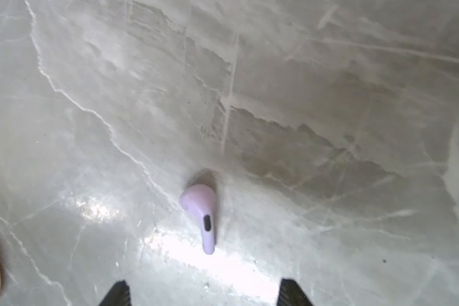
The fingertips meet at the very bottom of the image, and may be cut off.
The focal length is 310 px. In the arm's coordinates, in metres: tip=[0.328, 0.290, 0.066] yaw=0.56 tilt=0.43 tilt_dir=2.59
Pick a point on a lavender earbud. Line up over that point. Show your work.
Lavender earbud: at (198, 198)
Going straight down, the gripper lands at: (222, 227)
Error right in the image ≈ -0.011 m
Error up in the image ≈ 0.014 m
Image right, in the arm's axes = (cos(yaw), sin(yaw)) = (cos(0.56), sin(0.56)) = (0.847, 0.531)
Image up, in the arm's axes = (-sin(yaw), cos(yaw)) = (-0.531, 0.847)
Move = error right · image right + error up · image up = -0.011 · (0.847, 0.531) + 0.014 · (-0.531, 0.847) = (-0.017, 0.006) m
Target = tip + move = (0.328, 0.290) + (-0.017, 0.006) = (0.311, 0.296) m
Length of the move = √((-0.017)² + 0.006²) = 0.018 m
Lined up before the move (within 0.02 m)? 0.018 < 0.02, so yes
